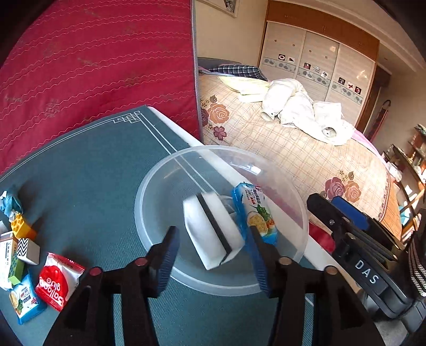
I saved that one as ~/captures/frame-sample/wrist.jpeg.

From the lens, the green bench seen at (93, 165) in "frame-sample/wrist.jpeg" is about 24.7 centimeters away.
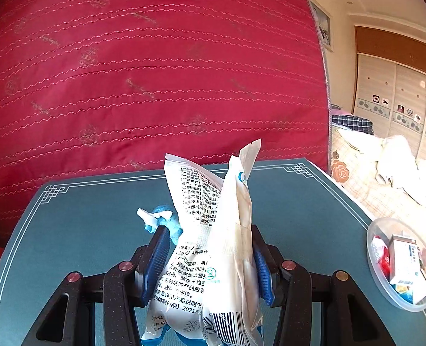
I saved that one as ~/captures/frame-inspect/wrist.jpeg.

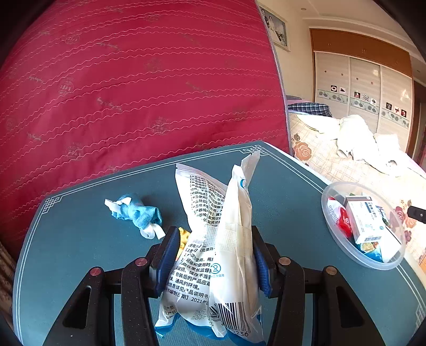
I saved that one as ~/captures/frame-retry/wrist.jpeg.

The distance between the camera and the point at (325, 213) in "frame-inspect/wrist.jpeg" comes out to 32.9 centimeters.
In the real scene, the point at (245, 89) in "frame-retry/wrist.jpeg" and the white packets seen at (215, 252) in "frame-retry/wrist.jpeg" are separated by 69.3 centimeters, point to point.
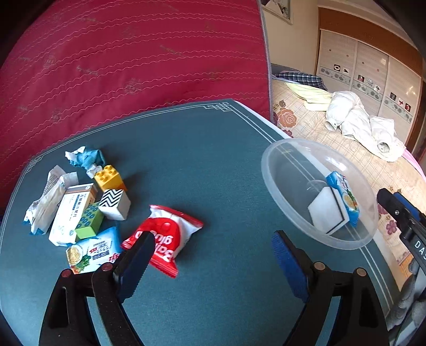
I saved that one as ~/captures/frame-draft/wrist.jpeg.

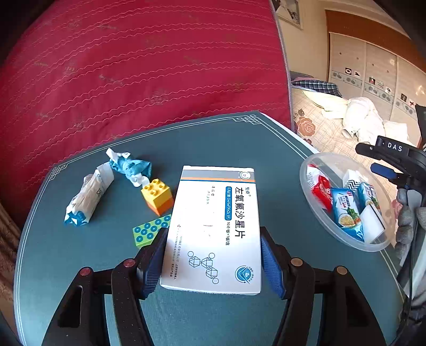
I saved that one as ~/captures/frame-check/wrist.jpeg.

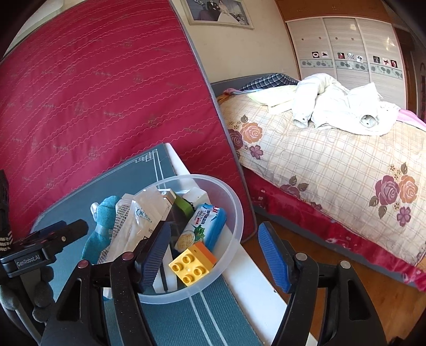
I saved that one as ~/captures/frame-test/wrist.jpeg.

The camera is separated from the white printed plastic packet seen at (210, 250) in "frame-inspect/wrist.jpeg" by 7.7 centimeters.
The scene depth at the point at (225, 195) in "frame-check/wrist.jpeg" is 12.2 centimeters.
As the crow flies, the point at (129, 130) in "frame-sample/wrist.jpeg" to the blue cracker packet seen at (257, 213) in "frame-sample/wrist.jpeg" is 33.3 centimeters.
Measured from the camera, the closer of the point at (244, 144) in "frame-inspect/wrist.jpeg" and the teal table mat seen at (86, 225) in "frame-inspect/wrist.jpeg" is the teal table mat seen at (86, 225) in "frame-inspect/wrist.jpeg".
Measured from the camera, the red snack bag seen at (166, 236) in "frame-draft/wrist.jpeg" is 15.6 centimeters away.
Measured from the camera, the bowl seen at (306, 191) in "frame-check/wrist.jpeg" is 21.0 centimeters away.
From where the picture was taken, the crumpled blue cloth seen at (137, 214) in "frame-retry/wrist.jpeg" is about 22.9 centimeters away.
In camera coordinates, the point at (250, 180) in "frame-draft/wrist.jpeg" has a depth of 24.8 centimeters.
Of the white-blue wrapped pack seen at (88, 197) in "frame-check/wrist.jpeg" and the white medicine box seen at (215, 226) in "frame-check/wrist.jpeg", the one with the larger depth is the white-blue wrapped pack.
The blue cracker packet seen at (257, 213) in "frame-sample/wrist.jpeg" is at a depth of 19.4 centimeters.
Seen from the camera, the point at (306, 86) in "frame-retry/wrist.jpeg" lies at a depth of 230.3 centimeters.
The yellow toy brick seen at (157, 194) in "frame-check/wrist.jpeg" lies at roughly 21.5 centimeters from the camera.
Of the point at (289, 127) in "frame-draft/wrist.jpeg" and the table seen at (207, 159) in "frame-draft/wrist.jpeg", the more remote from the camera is the point at (289, 127) in "frame-draft/wrist.jpeg".
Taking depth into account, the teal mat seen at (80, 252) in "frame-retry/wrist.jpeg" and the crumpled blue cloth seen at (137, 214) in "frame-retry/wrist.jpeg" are 14.0 centimeters apart.
